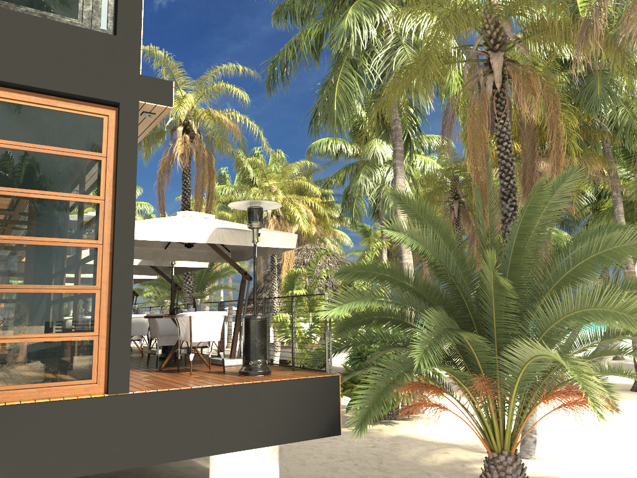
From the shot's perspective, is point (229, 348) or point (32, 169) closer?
point (32, 169)

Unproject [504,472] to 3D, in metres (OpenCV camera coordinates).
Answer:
(2.45, 3.21, 7.24)

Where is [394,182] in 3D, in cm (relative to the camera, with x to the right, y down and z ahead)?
(214, -129, 1552)

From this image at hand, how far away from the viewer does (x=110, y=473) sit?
29.7 feet

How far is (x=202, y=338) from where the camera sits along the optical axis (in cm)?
708

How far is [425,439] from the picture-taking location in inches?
429

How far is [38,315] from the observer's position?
5137 mm

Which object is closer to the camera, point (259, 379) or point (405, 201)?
point (259, 379)

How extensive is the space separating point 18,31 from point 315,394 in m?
4.94

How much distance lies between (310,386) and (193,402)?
1.43 metres

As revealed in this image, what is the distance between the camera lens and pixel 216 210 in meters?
46.4

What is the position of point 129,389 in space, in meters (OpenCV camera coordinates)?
(-1.85, 1.58, 5.38)

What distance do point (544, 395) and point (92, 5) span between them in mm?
7523

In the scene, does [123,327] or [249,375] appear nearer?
[123,327]

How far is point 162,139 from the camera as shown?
911 inches

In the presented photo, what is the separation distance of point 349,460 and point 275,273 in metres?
15.6

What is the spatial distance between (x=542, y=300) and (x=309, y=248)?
845 inches

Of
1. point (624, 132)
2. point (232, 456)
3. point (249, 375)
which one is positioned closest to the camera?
point (232, 456)

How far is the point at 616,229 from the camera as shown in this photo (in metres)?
7.87

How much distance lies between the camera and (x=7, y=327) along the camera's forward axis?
16.4 feet

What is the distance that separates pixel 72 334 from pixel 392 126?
12.3 m

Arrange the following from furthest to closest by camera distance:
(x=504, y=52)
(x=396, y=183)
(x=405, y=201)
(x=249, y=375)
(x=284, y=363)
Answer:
(x=284, y=363)
(x=396, y=183)
(x=504, y=52)
(x=405, y=201)
(x=249, y=375)

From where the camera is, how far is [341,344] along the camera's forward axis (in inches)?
302
